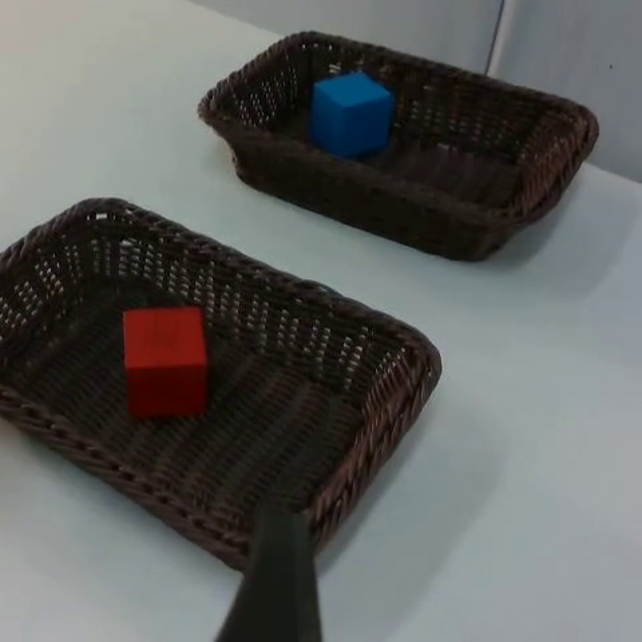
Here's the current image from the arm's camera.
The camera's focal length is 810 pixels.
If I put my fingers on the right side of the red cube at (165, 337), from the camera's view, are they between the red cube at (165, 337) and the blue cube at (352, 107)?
yes
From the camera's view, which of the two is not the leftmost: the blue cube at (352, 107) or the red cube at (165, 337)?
the blue cube
